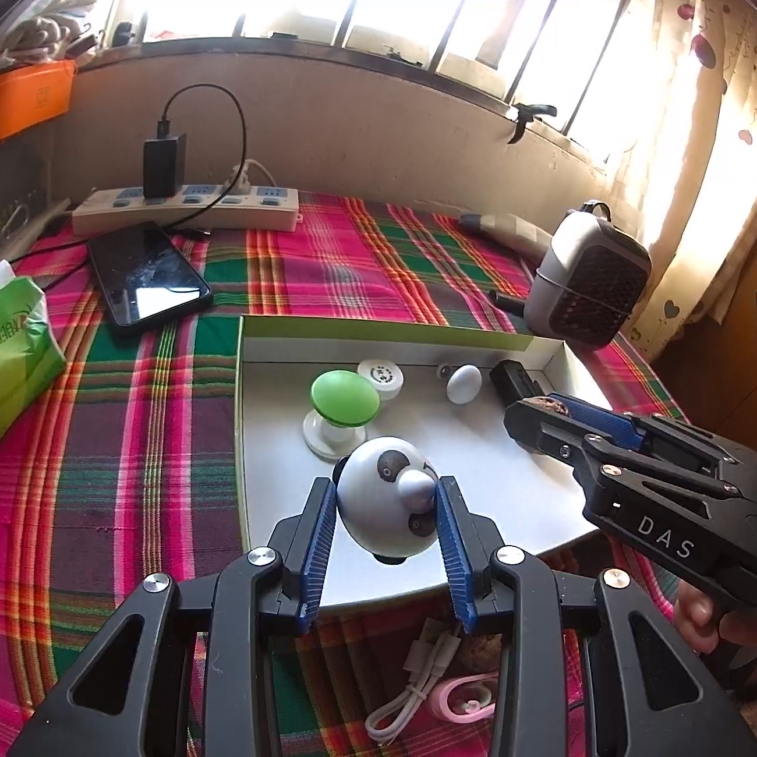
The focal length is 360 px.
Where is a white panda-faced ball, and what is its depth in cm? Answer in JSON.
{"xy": [385, 507], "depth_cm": 11.4}
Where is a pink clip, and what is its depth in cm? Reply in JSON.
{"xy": [466, 696], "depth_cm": 10.4}
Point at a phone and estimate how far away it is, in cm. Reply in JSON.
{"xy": [149, 280], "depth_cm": 21.3}
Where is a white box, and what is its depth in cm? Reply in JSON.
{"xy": [501, 495], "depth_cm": 19.1}
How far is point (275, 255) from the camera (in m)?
0.285
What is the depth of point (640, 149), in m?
0.356
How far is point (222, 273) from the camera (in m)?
0.253
